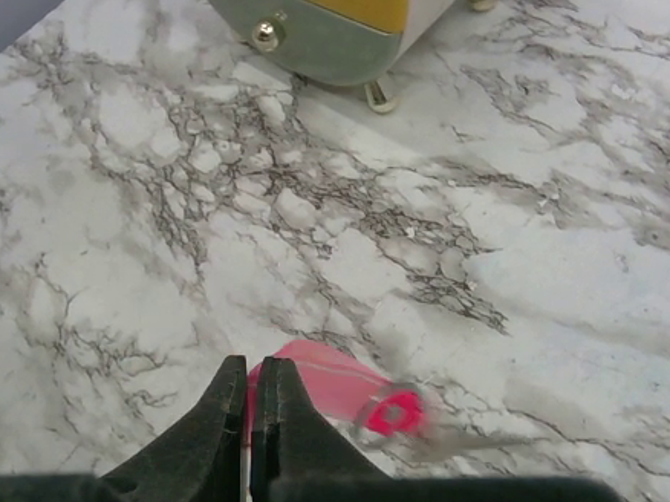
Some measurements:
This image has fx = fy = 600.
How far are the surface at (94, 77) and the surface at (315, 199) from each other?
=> roughly 0.265 m
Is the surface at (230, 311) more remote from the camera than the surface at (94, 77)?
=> nope
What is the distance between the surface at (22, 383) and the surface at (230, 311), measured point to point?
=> roughly 0.154 m
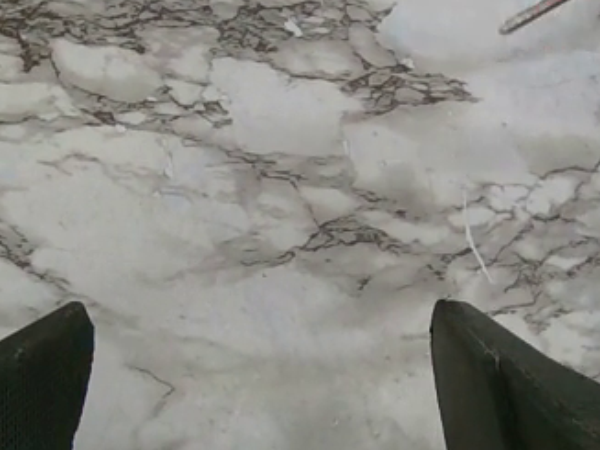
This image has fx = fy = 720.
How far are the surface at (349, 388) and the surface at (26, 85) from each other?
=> roughly 0.155 m
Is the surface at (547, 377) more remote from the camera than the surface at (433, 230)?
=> nope
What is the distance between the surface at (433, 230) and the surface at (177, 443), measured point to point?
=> roughly 0.134 m
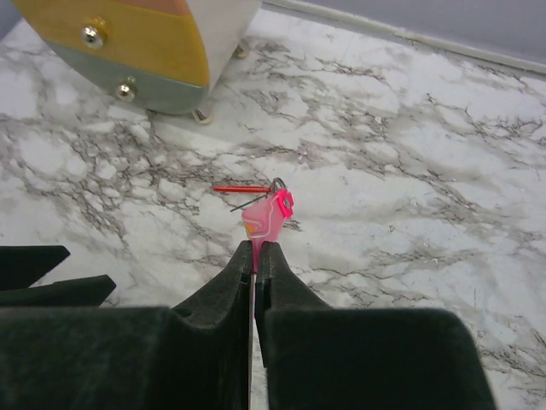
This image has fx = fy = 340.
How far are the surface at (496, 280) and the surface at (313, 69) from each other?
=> roughly 0.354 m
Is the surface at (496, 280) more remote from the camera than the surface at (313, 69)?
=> nope
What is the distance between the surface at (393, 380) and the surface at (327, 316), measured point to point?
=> roughly 0.008 m
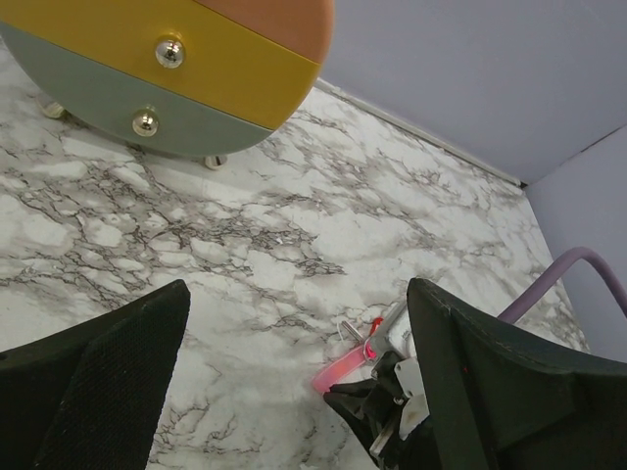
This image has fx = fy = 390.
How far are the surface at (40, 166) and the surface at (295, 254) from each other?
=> roughly 0.252 m
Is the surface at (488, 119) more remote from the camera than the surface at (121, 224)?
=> yep
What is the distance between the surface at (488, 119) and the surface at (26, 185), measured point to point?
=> roughly 0.755 m
